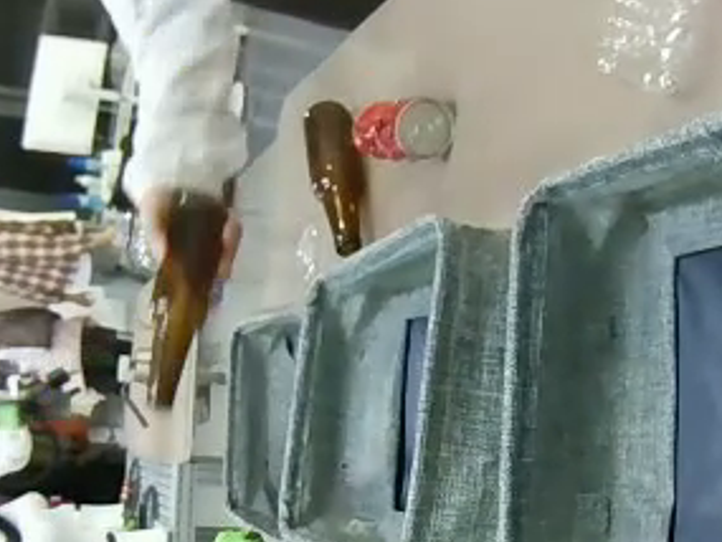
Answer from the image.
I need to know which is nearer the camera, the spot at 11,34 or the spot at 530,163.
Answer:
the spot at 530,163
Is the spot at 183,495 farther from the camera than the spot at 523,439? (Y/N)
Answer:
Y
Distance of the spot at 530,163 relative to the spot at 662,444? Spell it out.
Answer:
two hundred forty-nine millimetres
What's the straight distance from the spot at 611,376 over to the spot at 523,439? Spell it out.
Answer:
sixty-eight millimetres
